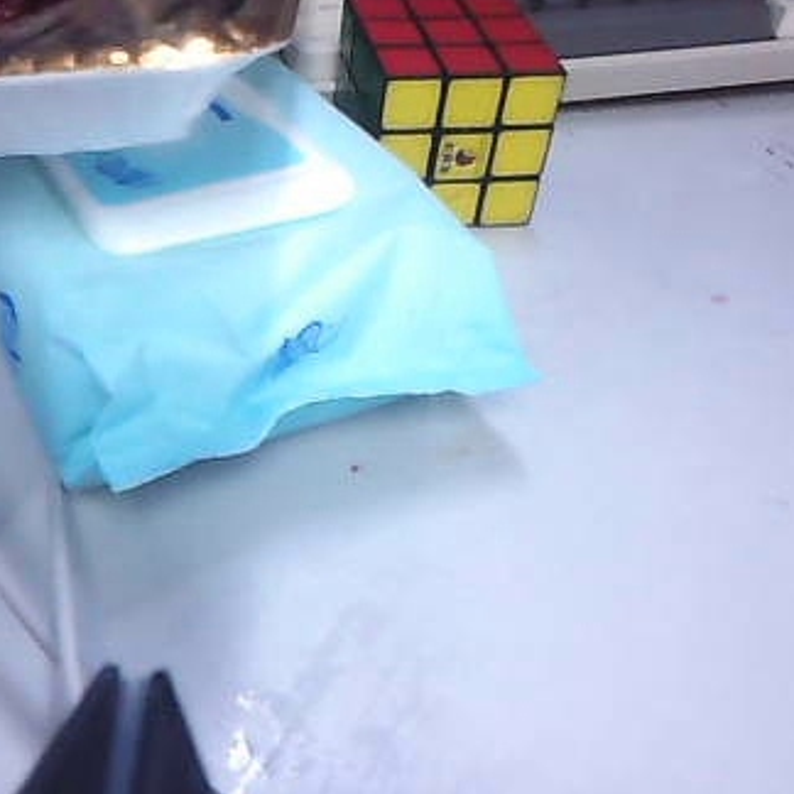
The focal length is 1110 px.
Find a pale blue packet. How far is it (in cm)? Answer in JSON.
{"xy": [224, 292], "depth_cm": 25.0}
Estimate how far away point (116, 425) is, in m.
0.24
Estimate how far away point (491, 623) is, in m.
0.24
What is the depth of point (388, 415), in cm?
28.7
